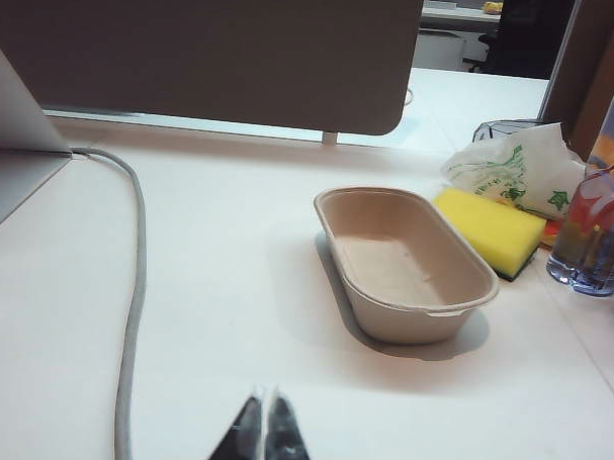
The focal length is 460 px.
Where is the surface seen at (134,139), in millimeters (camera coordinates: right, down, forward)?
(-241, -127, 644)

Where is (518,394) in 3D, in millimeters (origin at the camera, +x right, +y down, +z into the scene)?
(140, 110, 307)

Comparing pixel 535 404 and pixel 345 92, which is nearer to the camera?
pixel 535 404

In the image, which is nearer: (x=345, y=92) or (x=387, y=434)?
(x=387, y=434)

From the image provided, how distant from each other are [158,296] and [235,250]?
89 millimetres

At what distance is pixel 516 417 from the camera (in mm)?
292

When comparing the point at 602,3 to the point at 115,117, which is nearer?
the point at 602,3

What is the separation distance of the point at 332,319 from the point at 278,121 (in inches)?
15.86

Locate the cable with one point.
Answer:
[132,319]

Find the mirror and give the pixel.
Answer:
[8, 118]

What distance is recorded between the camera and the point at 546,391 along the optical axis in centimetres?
31.2

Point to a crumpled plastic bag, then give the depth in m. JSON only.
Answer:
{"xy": [513, 163], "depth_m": 0.489}

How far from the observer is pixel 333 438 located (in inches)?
10.60

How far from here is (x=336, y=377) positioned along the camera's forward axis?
308mm

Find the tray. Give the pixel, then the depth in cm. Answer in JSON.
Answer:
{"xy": [403, 264], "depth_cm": 43.1}

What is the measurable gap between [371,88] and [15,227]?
18.16 inches

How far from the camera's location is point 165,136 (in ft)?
2.169

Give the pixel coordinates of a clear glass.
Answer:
(589, 243)

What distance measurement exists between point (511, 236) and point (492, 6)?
3246mm

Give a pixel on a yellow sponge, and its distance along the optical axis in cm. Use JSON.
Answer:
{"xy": [490, 228], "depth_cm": 43.4}

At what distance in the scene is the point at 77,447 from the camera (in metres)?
0.251

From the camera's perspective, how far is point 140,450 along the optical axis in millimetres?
252

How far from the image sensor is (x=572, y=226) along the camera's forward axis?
402 mm
